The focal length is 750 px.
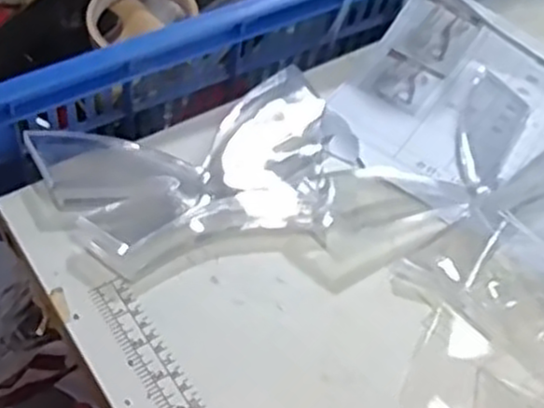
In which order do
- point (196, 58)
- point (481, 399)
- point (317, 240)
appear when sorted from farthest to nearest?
point (196, 58), point (317, 240), point (481, 399)

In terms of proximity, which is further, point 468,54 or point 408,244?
point 468,54

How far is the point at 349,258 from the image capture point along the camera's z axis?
0.521 meters

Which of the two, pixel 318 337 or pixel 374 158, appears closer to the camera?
pixel 318 337

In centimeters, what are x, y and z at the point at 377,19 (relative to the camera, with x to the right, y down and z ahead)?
(8.8, -15.9, 68.9)

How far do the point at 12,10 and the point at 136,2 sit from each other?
10.5 centimetres

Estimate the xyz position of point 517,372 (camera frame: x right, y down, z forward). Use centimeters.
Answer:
(15.2, 10.6, 49.0)

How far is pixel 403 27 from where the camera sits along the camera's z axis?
0.662m

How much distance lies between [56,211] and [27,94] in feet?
0.279

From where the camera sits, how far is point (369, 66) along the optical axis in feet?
2.105

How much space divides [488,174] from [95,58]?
0.298 meters

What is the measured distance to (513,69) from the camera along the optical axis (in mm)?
648

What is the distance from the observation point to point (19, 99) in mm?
513

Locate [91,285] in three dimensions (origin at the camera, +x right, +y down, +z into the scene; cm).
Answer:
(-11.8, 5.3, 48.0)

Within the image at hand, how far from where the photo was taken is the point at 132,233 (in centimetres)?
49.7

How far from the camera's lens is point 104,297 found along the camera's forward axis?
477 millimetres

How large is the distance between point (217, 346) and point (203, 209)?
0.099 meters

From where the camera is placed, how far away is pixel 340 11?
0.624 m

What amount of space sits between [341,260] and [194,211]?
105mm

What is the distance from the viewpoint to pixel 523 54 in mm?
653

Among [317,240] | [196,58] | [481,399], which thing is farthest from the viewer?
[196,58]

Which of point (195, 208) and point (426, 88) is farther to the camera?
point (426, 88)

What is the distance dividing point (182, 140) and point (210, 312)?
0.477 feet
